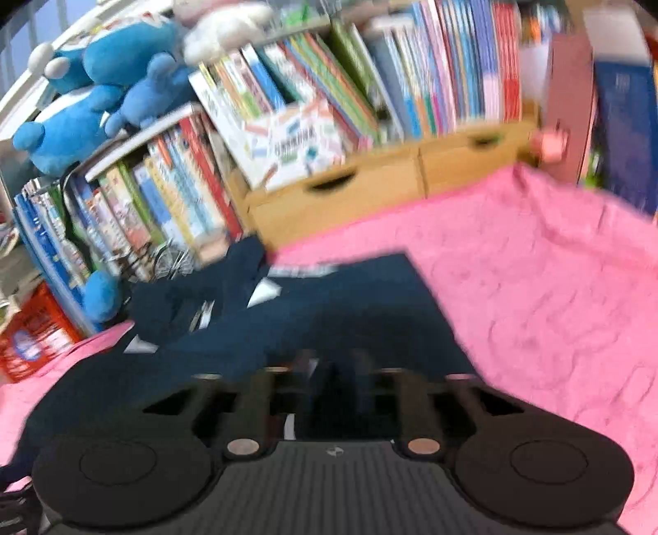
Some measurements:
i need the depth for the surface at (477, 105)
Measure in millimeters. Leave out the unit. 385
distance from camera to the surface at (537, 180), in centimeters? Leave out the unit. 32.4
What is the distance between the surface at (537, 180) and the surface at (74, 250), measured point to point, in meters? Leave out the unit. 0.672
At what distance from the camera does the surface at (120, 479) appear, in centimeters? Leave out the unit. 3.7
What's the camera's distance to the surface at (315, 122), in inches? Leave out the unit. 13.7
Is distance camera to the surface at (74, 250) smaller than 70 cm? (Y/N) Y.
